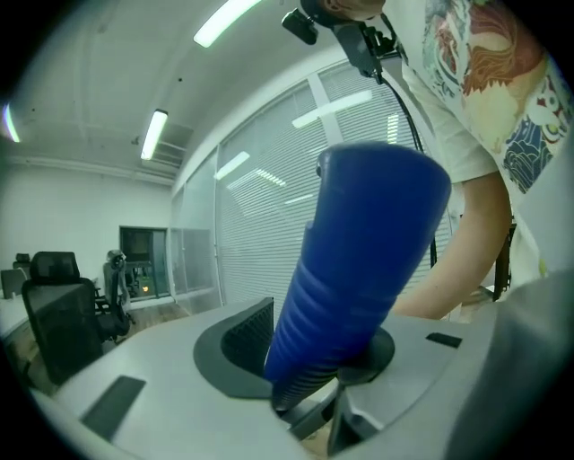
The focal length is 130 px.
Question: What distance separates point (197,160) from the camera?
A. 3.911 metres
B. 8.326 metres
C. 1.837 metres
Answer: C

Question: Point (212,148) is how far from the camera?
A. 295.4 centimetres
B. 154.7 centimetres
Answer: B

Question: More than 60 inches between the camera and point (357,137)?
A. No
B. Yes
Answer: A

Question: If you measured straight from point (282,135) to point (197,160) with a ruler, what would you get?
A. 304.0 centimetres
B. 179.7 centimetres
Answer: B

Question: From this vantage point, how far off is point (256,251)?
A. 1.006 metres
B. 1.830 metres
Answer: A

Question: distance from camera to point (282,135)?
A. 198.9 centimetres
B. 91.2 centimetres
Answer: B

